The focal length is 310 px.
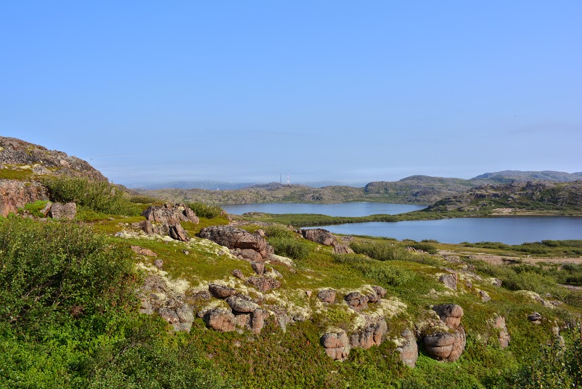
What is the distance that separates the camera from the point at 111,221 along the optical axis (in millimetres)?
30641

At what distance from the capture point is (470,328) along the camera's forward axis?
26281 mm

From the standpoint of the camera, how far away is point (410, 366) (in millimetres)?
22000

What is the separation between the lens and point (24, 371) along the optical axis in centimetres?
1262

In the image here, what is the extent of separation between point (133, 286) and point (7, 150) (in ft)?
153

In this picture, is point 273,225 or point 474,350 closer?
point 474,350

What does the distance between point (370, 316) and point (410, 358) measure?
375 centimetres

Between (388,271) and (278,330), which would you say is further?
(388,271)

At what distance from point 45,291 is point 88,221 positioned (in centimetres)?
1603

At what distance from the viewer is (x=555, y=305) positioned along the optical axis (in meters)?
38.5

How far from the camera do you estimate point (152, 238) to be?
27156 millimetres

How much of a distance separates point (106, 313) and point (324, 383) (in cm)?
1286

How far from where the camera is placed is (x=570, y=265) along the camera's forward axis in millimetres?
73188

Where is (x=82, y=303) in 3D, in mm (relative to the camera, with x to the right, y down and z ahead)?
(-10833, 5699, 16344)

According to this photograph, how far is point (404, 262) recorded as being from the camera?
136 feet

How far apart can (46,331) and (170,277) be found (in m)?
7.46

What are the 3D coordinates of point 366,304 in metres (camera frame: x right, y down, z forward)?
(6.21, 9.01, 25.67)

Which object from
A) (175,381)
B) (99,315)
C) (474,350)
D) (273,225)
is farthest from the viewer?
(273,225)

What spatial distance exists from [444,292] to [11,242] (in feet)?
112

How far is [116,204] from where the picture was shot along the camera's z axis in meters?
37.5

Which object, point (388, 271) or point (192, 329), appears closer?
point (192, 329)

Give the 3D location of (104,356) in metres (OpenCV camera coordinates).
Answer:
(-8.05, 6.99, 13.51)

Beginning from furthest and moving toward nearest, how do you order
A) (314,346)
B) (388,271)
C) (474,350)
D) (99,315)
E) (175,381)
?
(388,271), (474,350), (314,346), (99,315), (175,381)
